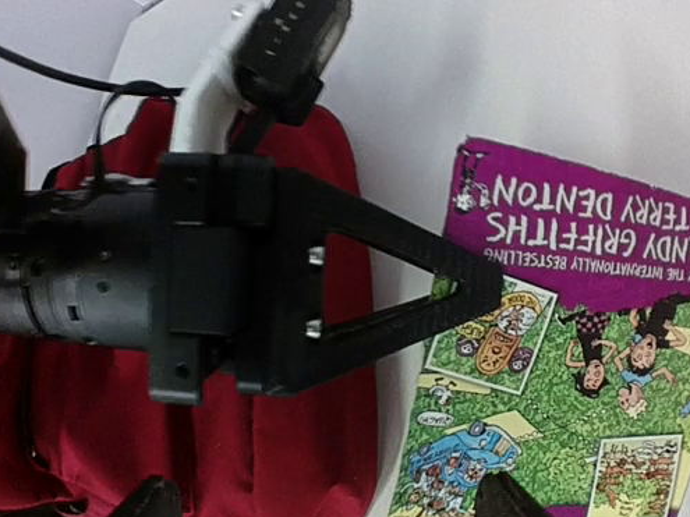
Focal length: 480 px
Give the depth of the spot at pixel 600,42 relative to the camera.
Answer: 23.4 cm
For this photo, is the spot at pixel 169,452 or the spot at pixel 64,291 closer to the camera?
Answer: the spot at pixel 64,291
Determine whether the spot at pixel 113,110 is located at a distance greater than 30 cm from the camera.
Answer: yes
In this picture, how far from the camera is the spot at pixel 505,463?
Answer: 15.3 cm
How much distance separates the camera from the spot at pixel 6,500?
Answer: 21.1 cm
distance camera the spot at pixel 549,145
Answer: 24.4 cm
